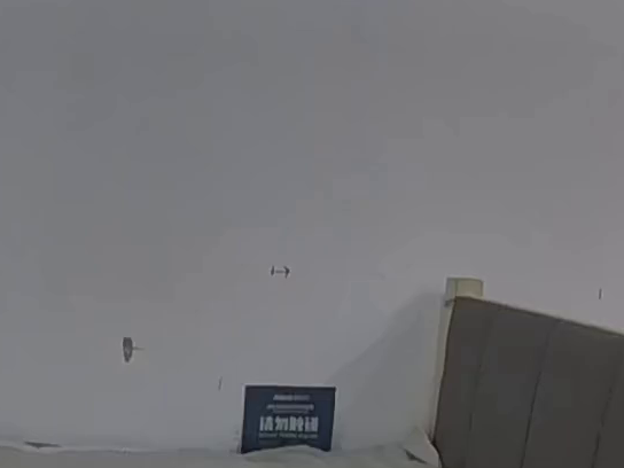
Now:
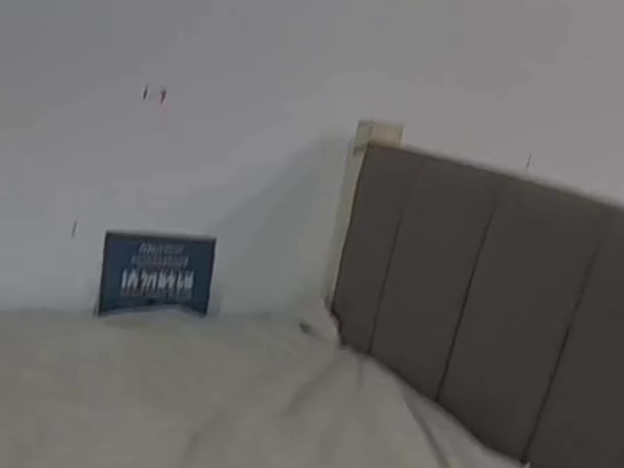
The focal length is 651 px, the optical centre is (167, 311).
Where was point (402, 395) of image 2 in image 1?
out of view
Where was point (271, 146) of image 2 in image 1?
[375, 307]
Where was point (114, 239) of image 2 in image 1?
[253, 390]
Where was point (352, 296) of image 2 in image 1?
[448, 428]
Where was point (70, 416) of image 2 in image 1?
out of view
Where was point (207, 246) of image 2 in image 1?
[328, 393]
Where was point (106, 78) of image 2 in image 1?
[239, 261]
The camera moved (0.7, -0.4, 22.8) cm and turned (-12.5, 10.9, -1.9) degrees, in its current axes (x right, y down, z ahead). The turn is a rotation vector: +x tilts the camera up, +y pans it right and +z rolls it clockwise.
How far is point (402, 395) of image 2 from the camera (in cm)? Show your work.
Match in image 1: out of view, so can't triangulate
Depth ≈ 71.4 cm
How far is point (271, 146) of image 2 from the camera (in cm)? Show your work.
Match in image 1: (375, 307)
Lens distortion: too large to triangulate
Depth ≈ 99.1 cm
